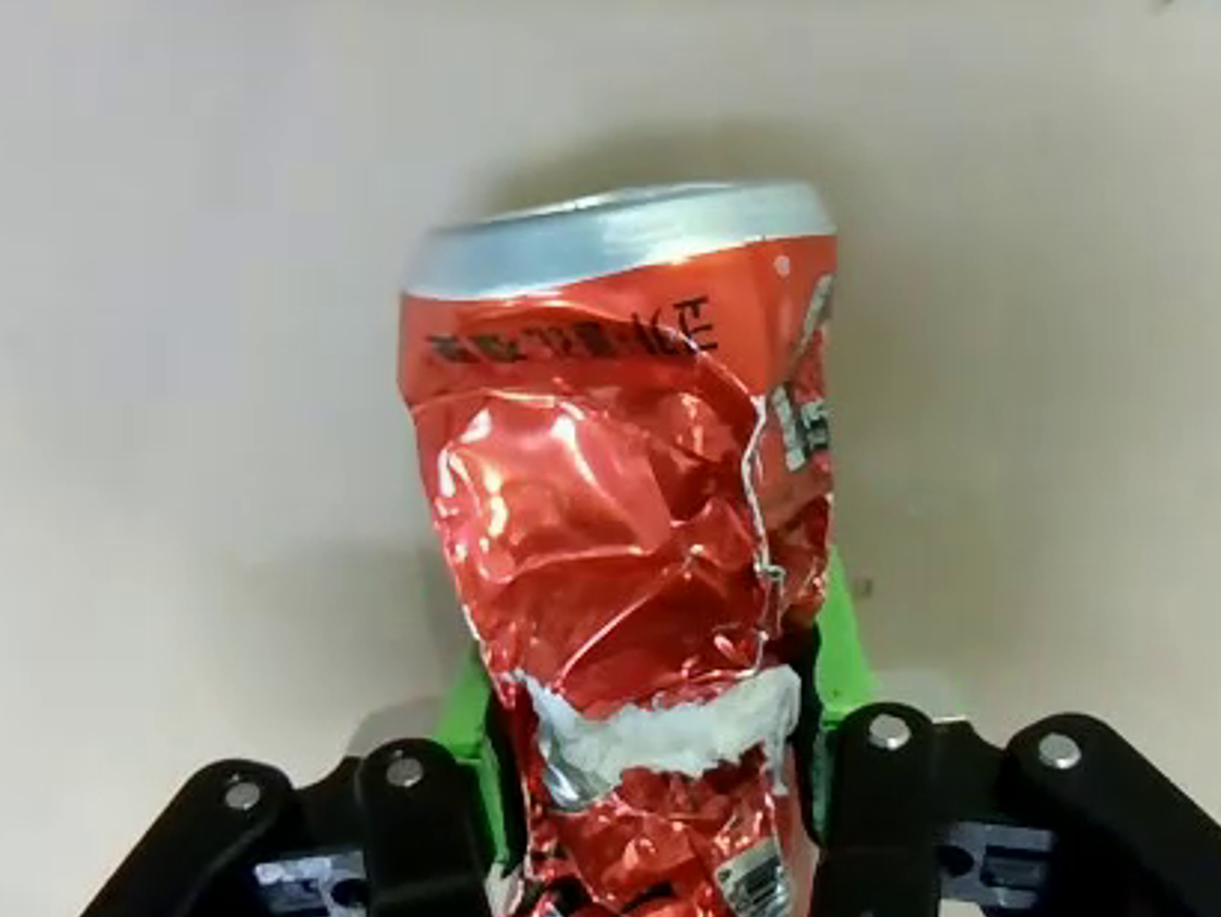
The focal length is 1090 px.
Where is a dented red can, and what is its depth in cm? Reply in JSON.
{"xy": [611, 376], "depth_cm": 11.6}
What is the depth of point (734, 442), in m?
0.116
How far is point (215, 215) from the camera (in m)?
0.145
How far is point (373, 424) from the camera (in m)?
0.155
